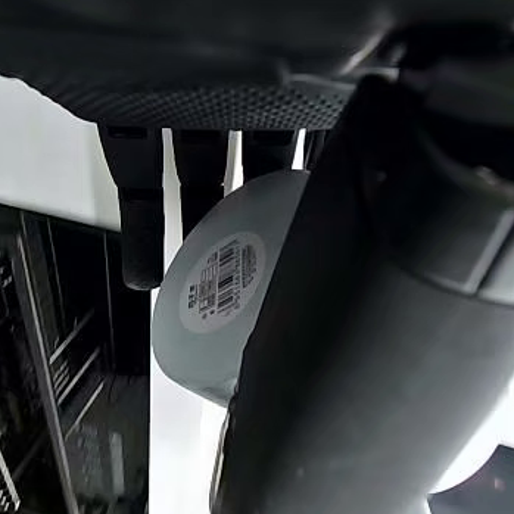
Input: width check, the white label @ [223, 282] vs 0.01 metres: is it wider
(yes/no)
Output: yes
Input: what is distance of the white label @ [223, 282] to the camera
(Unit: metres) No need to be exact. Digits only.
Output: 0.10
